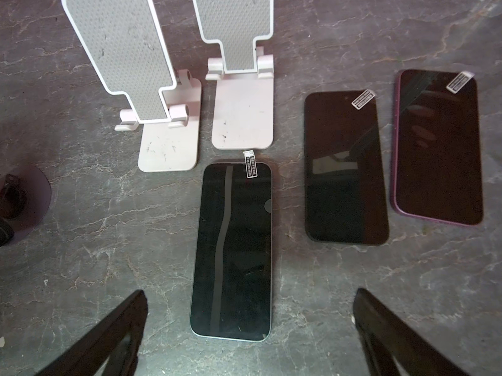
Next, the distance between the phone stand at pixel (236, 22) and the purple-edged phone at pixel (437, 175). 22.0cm
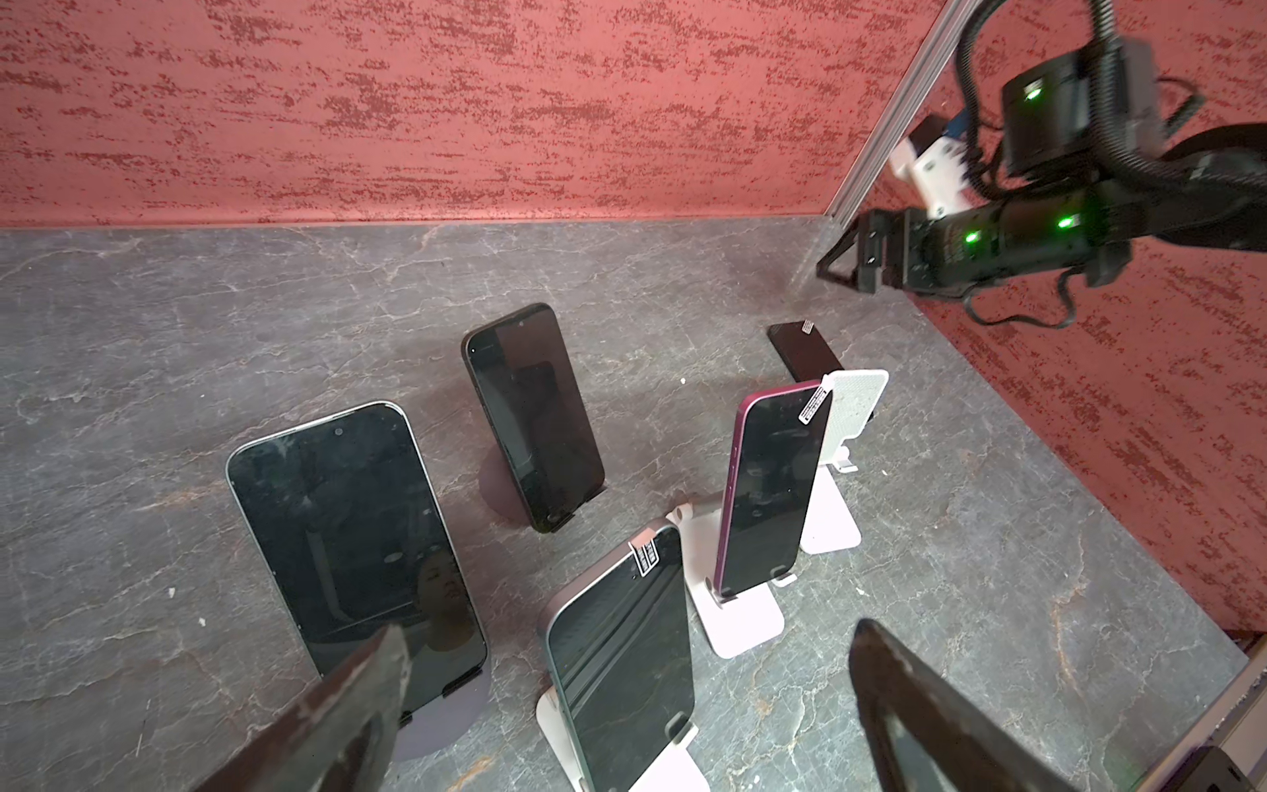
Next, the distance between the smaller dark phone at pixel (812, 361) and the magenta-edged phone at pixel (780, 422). 31.2cm
